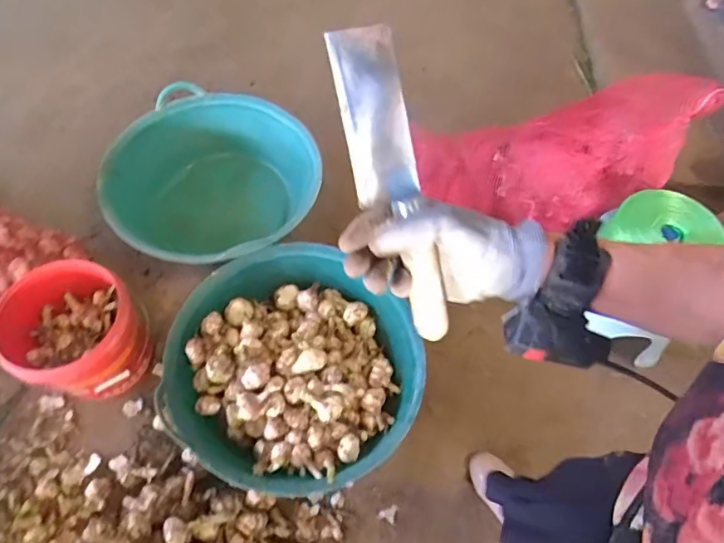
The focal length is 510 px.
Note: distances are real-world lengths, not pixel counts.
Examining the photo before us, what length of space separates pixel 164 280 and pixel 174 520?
0.66m

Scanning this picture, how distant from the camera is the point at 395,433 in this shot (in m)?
1.14

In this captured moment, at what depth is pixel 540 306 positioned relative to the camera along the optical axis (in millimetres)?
369

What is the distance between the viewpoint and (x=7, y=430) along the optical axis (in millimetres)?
1236

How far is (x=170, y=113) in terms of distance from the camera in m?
1.52

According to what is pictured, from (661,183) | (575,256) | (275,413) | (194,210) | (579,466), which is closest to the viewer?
(575,256)

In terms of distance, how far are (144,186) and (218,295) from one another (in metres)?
0.52

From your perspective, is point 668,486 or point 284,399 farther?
point 284,399

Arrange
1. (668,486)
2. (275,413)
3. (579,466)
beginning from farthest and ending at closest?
(275,413), (579,466), (668,486)

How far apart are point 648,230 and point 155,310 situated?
4.181 feet

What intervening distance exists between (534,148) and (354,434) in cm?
90.2

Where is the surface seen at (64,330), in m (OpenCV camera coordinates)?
(-0.707, 0.139, 1.218)

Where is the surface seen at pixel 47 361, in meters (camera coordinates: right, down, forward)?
(-0.683, 0.196, 1.115)

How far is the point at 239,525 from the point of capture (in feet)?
3.65

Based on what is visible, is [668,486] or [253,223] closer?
[668,486]

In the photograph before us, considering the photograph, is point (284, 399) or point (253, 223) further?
point (253, 223)

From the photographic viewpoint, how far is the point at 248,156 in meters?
1.62

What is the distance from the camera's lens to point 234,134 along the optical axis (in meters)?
1.59

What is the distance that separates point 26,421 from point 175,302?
1.468 feet

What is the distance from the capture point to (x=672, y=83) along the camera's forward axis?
45.29 inches

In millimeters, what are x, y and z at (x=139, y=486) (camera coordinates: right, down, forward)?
(-501, 485, 1153)

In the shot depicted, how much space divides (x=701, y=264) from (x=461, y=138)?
1.21 meters

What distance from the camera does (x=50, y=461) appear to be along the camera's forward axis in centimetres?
119.5
